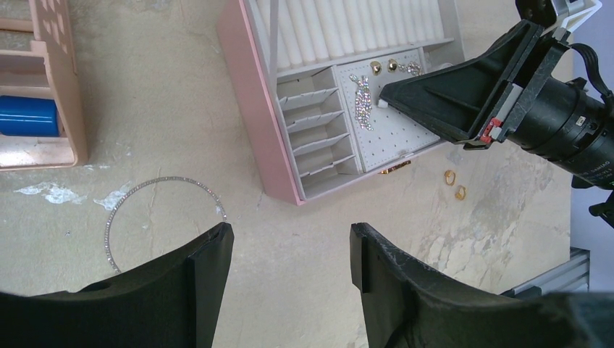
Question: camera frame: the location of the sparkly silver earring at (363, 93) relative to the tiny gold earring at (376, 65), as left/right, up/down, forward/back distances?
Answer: left by 1.2 cm; down by 2.8 cm; back by 0.6 cm

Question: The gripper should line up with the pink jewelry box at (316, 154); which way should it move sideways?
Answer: right

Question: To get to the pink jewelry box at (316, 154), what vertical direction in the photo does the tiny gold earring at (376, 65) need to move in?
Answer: down

